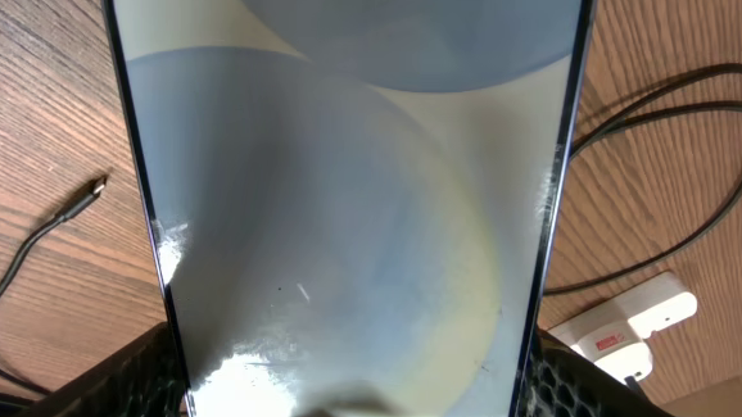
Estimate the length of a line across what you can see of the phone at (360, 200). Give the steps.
Actual size ≈ 7.3 cm
Endpoints: (144, 200), (557, 200)
Size in the image = 557 − 144 = 413 px
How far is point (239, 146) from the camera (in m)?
0.071
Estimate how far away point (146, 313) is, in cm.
29.7
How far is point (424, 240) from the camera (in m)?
0.075
